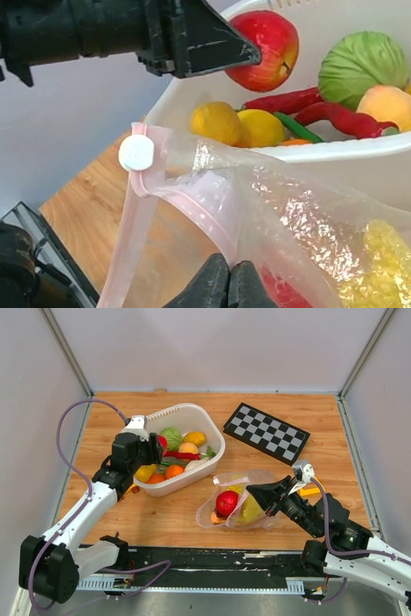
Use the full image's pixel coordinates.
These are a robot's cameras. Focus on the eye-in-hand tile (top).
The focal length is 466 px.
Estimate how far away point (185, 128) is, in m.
0.530
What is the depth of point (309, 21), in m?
0.561
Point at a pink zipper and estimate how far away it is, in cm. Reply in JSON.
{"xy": [169, 186], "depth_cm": 18.1}
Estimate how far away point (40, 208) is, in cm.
76.2
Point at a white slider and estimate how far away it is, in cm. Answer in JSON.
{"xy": [136, 152], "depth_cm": 18.9}
